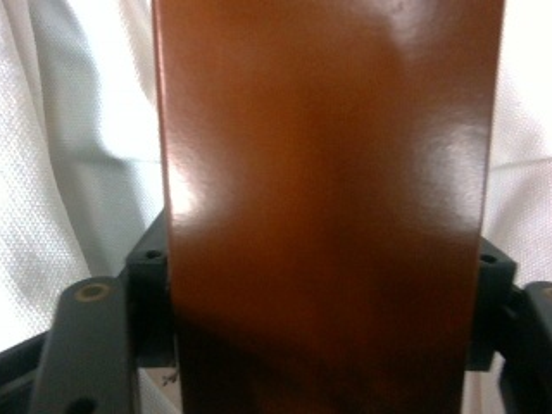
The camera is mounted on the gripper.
Prompt: If I'm looking through this camera, how far away is pixel (390, 219)?
Response: 67 millimeters

Prompt: how far away is the brown box located at (325, 207) from the camera in this shot
Response: 66 millimeters

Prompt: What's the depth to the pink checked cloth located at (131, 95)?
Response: I can't answer that: there isn't a pink checked cloth in the photo.

